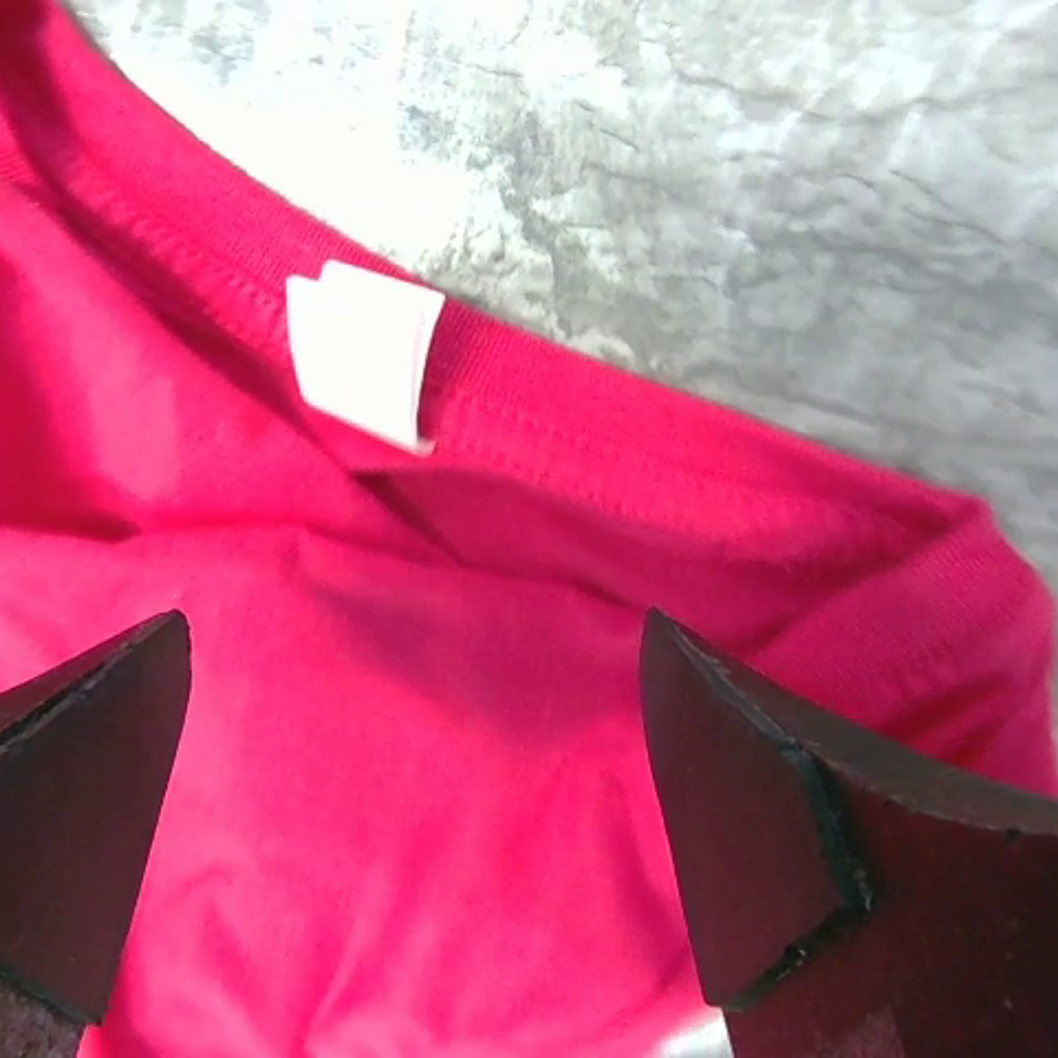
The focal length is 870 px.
Suppose you stand behind the camera facing the same way. Which shoulder, right or left, is the cloth near [49, 441] farther from?
right
Which half, top or bottom, does the cloth near [49, 441] occupy after the frame is given a three-quarter turn clockwise?
bottom
